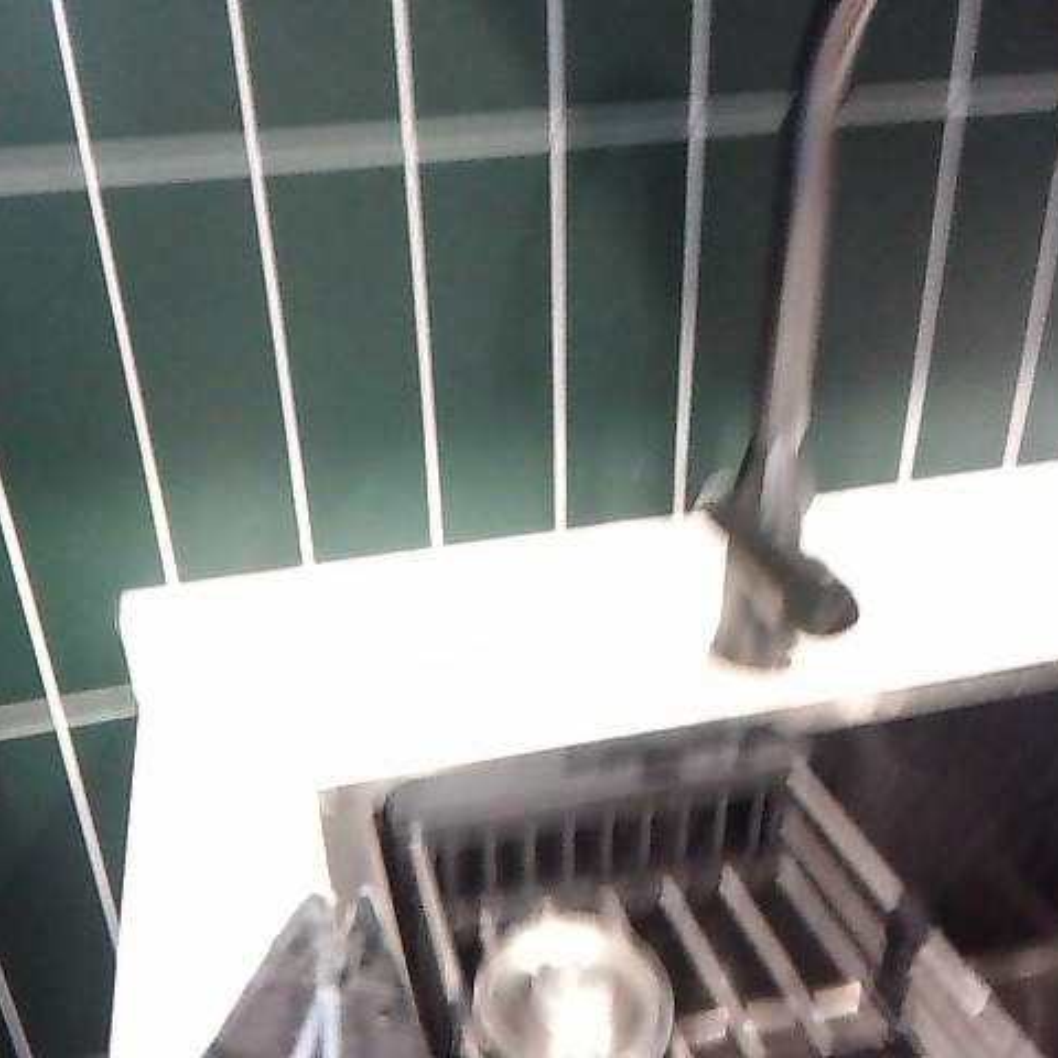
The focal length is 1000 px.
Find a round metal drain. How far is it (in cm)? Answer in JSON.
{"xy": [576, 995], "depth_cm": 43.7}
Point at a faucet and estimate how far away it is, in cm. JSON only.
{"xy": [783, 439], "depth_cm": 51.7}
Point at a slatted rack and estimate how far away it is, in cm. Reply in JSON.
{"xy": [750, 904], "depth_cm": 50.4}
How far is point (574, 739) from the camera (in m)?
0.512
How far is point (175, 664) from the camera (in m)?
0.579
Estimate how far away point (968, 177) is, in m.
0.575
